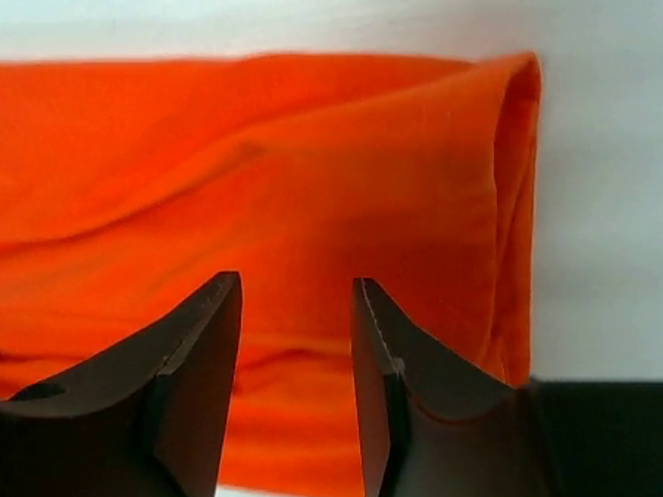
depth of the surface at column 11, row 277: 24.1 centimetres
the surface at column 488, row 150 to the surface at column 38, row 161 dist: 16.0 centimetres
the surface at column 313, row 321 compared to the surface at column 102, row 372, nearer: the surface at column 102, row 372
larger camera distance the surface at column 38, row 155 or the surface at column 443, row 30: the surface at column 38, row 155
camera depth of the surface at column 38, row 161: 20.9 centimetres
